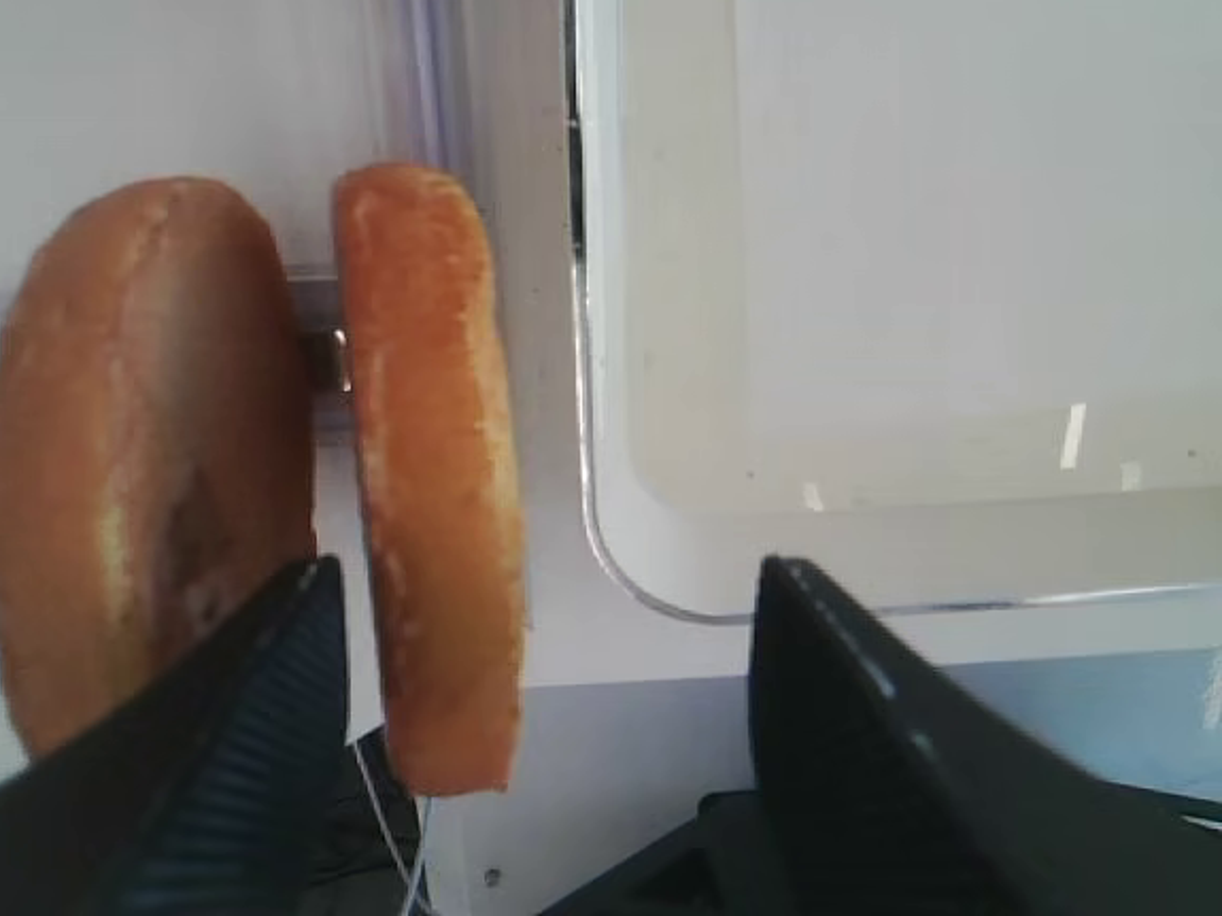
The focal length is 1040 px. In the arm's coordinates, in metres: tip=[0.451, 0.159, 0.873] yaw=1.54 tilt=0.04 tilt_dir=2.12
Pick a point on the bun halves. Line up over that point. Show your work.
Bun halves: at (428, 470)
Going straight down, the gripper lands at: (552, 591)
Offset right in the picture ≈ -0.014 m
Offset up in the picture ≈ 0.017 m
Picture right, in the arm's axes = (cos(yaw), sin(yaw)) = (cos(1.54), sin(1.54)) = (0.031, 1.000)
Picture up, in the arm's axes = (-sin(yaw), cos(yaw)) = (-1.000, 0.031)
Move = offset right × picture right + offset up × picture up = -0.014 × (0.031, 1.000) + 0.017 × (-1.000, 0.031) = (-0.017, -0.013) m
New position = tip + move = (0.451, 0.159) + (-0.017, -0.013) = (0.434, 0.146) m
Distance to move = √((-0.017)² + (-0.013)²) = 0.021 m
Lined up already (within 0.02 m)? 0.021 ≥ 0.02, so no
